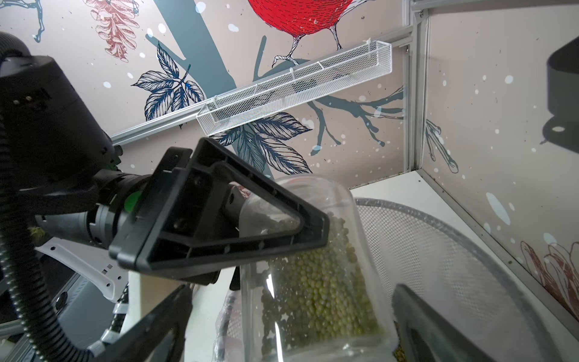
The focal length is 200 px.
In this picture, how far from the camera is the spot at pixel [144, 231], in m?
0.094
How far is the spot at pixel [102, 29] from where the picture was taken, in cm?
46.8
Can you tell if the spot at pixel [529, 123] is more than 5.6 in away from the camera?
yes
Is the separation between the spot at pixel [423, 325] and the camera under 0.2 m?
yes
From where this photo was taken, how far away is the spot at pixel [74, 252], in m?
0.362
